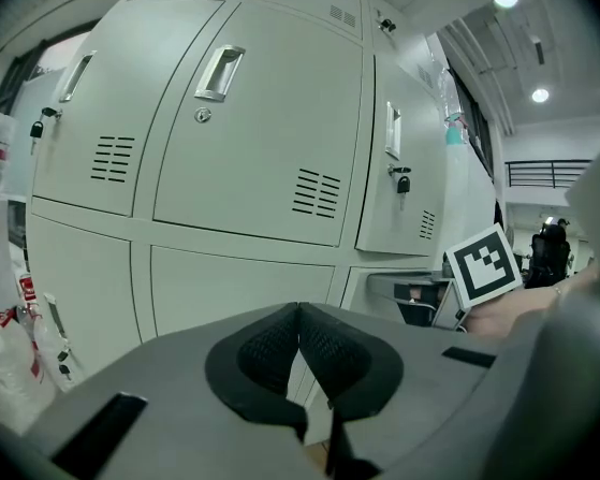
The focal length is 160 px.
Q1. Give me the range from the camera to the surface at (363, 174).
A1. Looks like 24.5 centimeters.

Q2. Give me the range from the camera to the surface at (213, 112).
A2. Looks like 15.6 centimeters.

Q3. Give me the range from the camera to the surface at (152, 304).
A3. Looks like 17.8 centimeters.

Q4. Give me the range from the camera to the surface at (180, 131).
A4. Looks like 14.9 centimeters.

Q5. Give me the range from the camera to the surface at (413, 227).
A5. Looks like 30.1 centimeters.

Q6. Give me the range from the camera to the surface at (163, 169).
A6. Looks like 15.3 centimeters.

